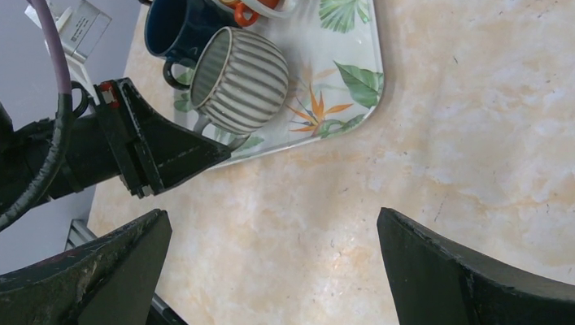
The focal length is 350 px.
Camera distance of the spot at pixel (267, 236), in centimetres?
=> Close to 38.3 cm.
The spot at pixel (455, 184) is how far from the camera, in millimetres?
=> Close to 274 mm.
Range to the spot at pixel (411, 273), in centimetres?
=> About 11.3 cm from the camera.
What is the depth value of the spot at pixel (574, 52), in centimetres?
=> 23.9 cm.
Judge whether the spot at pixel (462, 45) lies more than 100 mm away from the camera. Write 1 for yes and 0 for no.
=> 1
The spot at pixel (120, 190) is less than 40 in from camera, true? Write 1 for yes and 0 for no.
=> 1
